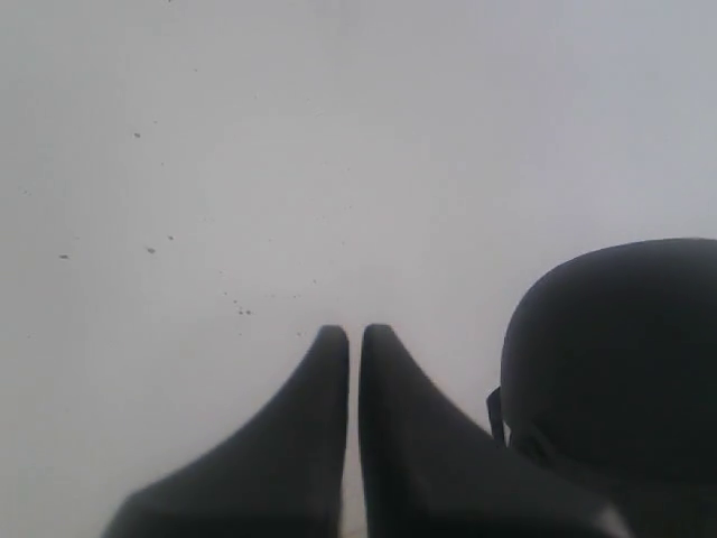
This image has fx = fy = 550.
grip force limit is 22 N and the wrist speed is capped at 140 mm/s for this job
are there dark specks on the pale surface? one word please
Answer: yes
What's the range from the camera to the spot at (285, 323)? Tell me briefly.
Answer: Looks like 701 mm.
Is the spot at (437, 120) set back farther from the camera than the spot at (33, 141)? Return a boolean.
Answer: True
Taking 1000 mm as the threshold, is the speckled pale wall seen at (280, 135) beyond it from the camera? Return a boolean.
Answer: False
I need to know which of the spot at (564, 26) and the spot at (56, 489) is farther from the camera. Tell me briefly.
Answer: The spot at (564, 26) sits farther back.
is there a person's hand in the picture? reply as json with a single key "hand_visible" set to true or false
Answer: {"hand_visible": false}
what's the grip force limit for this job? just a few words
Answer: 22 N
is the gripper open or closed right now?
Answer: almost closed, small gap
